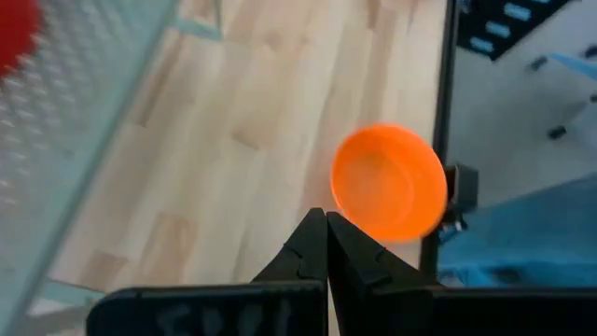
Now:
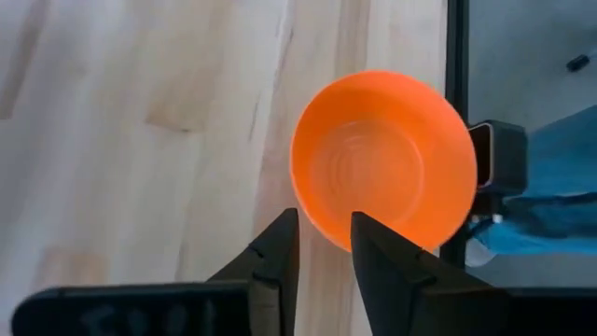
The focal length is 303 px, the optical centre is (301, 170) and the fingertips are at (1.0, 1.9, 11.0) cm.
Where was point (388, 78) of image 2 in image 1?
[396, 131]
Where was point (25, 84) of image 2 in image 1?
[156, 107]
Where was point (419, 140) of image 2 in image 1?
[411, 172]
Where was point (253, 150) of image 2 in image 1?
[299, 167]
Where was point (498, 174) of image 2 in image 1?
[460, 197]
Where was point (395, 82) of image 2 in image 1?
[400, 134]
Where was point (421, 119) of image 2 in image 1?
[414, 159]
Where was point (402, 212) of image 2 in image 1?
[398, 217]
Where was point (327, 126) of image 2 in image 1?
[353, 155]
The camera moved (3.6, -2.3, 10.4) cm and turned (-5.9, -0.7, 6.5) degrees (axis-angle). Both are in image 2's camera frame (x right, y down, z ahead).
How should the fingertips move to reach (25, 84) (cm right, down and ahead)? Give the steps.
Match in image 1: (156, 107)
Lens distortion: small
Without the rotation = (156, 107) rotated by (5.9, 0.7, -6.5) degrees = (149, 91)
Shift in x = 149 - 25 = 124 px
Pixels from centre = 149 - 301 = -152 px
Depth = (focal length * move right - pixels from centre * move ahead) / shift = (303 * 3.6 - (-152) * 10.4) / 124 = (1090.8 - (-1580.8)) / 124 = 2671.6 / 124 = 21.5 cm
Right of the camera ~ -19.8 cm
Down from the camera ~ -6.2 cm
Offset = (right, down, depth) - fingertips = (-19.8, -6.2, 21.5) - (1.0, 1.9, 11.0) = (-20.8, -8.1, 10.5) cm
Between the fingers? no
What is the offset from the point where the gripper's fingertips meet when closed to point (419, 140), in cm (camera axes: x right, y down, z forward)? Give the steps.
Match in image 1: (411, 172)
Lens distortion: small
Without the rotation = (411, 172) rotated by (5.9, 0.7, -6.5) degrees = (414, 128)
Shift in y = 128 - 140 = -12 px
Pixels from centre = 128 - 170 = -42 px
Depth = (focal length * move down - pixels from centre * move ahead) / shift = (303 * (-2.3) - (-42) * 10.4) / (-12) = (-696.9 - (-436.8)) / (-12) = -260.1 / (-12) = 21.7 cm
Right of the camera = (x - centre x) * depth / focal length = (419 - 301) * 21.7 / 303 = 8.5 cm
Down from the camera = (y - centre y) * depth / focal length = (140 - 170) * 21.7 / 303 = -2.1 cm
Offset = (right, down, depth) - fingertips = (8.5, -2.1, 21.7) - (1.0, 1.9, 11.0) = (7.5, -4.0, 10.7) cm
Between the fingers? no
